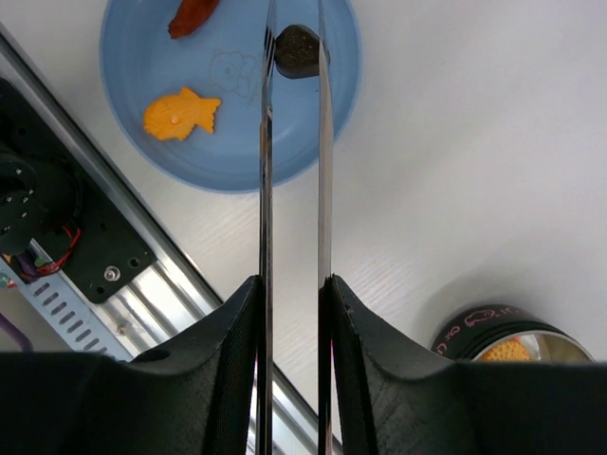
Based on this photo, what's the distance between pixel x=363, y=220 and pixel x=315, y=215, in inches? 1.7 in
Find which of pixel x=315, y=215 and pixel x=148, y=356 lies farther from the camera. Pixel x=315, y=215
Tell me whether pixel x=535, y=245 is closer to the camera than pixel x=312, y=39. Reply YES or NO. NO
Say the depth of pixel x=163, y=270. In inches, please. 13.0 in
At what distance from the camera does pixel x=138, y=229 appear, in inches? 12.7 in
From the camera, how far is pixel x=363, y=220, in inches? 12.7 in
